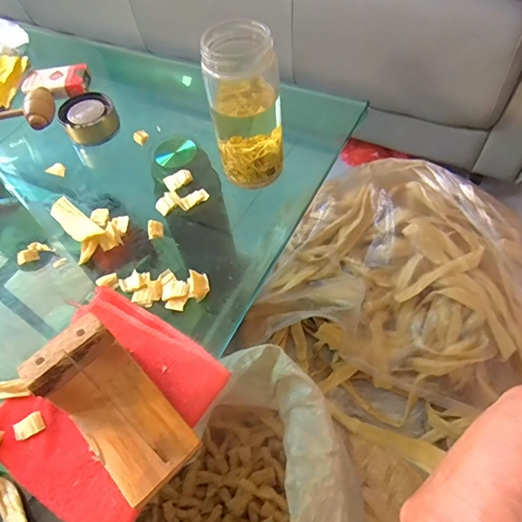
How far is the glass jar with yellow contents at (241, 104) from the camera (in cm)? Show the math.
Edge pixels: (234, 20), (253, 188)
Actual size ~ 16.7 cm
Size in pixels = sqrt((253 - 234)**2 + (188 - 20)**2) = 169 px
Focal length ~ 420 px
Depth = focal length * actual size / size in pixels = 420 * 16.7 / 169 = 41.5 cm
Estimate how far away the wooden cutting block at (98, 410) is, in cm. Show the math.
Edge pixels: (51, 340), (170, 478)
Actual size ~ 12.8 cm
Size in pixels = sqrt((170 - 51)**2 + (478 - 340)**2) = 182 px
Depth = focal length * actual size / size in pixels = 420 * 12.8 / 182 = 29.5 cm
